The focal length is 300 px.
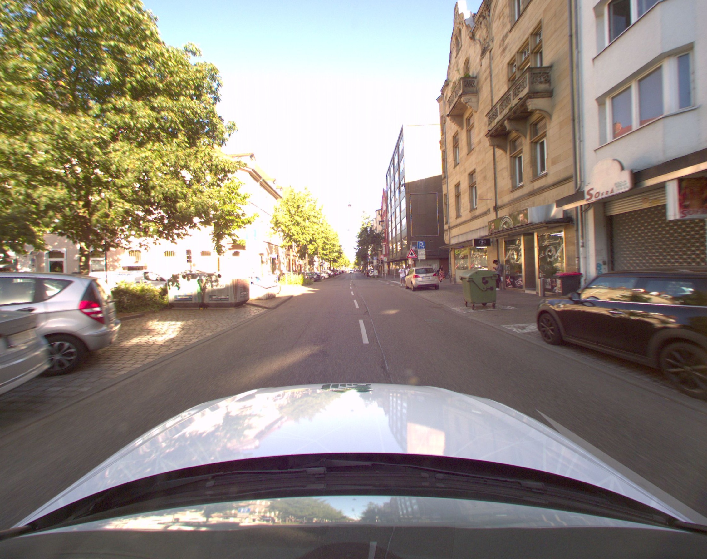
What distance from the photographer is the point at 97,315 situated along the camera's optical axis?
4.81m

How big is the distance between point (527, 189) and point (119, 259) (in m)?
32.5

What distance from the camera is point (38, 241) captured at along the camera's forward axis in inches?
254

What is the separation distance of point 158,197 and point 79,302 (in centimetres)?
458

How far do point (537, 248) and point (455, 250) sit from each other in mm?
10947

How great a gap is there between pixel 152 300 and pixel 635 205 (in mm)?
17295

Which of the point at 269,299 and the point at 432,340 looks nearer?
the point at 432,340

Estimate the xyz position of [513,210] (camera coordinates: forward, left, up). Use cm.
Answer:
(1558, -805, 347)

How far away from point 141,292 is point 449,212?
2210 centimetres

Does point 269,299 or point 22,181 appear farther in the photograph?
point 269,299

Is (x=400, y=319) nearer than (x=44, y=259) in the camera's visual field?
Yes

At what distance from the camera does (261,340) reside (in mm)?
6741

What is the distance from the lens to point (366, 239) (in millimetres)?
57951

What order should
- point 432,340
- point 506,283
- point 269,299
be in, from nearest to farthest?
point 432,340
point 269,299
point 506,283

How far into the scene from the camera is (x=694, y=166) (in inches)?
258

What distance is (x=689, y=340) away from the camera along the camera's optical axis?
3603mm

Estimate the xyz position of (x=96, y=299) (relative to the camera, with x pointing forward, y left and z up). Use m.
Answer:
(4.90, 4.32, -0.33)

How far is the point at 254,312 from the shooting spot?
11.3 metres

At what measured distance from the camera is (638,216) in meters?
10.5

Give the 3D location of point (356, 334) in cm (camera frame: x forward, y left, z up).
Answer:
(720, -5, -128)

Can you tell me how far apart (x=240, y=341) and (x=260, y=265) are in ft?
105

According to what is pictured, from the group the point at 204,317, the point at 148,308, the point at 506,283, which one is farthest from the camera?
the point at 506,283

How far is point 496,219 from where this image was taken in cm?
1524
